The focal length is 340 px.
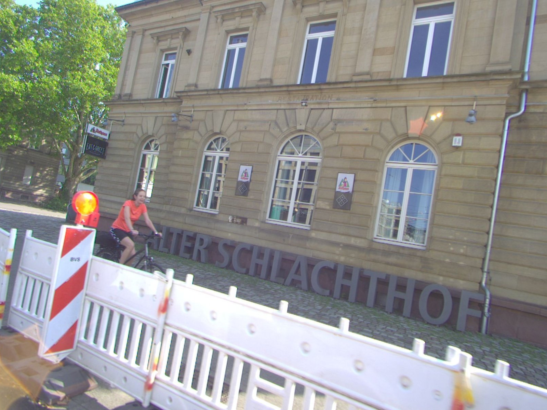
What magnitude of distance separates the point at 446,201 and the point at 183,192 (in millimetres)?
8630

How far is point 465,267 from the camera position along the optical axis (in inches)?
311

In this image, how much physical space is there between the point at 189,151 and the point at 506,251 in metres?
10.2

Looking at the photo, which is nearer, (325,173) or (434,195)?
(434,195)

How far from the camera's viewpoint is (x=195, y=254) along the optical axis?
11.1 meters

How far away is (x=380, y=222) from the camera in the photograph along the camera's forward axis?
9.71 metres

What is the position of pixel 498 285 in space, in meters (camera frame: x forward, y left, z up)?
(7.94, -5.32, -1.83)

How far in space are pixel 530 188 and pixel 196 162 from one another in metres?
10.0

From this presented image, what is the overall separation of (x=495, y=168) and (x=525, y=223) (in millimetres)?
1415

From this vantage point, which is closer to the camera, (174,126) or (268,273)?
(268,273)

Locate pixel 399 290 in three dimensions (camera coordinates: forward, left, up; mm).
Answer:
(8326, -3132, -2034)

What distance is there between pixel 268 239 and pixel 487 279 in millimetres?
5831

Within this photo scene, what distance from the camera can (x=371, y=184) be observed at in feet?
30.1

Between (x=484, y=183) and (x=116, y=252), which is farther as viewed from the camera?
(x=484, y=183)

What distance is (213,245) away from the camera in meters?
11.4

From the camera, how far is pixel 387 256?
871cm

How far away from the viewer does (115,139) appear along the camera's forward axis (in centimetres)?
1558

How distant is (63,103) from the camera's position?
27.7 meters

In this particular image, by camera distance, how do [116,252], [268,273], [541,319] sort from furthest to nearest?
[268,273] → [541,319] → [116,252]

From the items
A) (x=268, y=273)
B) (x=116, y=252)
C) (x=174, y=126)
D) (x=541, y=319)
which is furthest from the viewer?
(x=174, y=126)

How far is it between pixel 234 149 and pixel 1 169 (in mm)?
35943

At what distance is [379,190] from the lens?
9221 millimetres

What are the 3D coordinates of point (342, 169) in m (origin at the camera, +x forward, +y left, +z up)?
(9.67, -1.97, 0.97)
